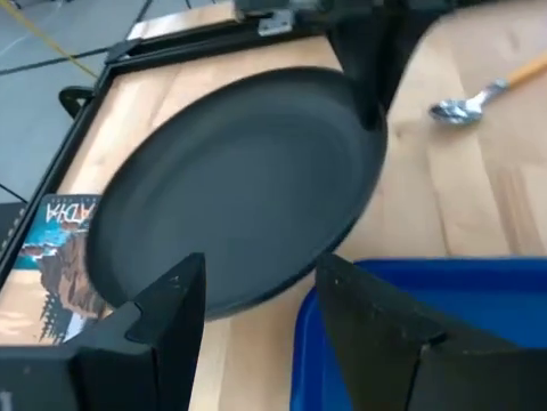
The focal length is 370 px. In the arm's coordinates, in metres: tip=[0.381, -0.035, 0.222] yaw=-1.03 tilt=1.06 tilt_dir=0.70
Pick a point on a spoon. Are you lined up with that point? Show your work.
Spoon: at (455, 112)
Spot straight below the gripper: below the picture
Gap right in the picture ≈ 0.182 m
Gap up in the picture ≈ 0.270 m
Picture right, in the arm's axes = (cos(yaw), sin(yaw)) = (cos(-1.03), sin(-1.03)) = (0.515, -0.857)
Picture up, in the arm's axes = (-sin(yaw), cos(yaw)) = (0.857, 0.515)
Move = gap right × picture right + gap up × picture up = 0.182 × (0.515, -0.857) + 0.270 × (0.857, 0.515) = (0.325, -0.017) m
Goal = tip + move = (0.381, -0.035) + (0.325, -0.017) = (0.706, -0.052) m
Distance to move = √(0.325² + (-0.017)²) = 0.325 m
Lined up (within 0.02 m)? 0.325 ≥ 0.02, so no
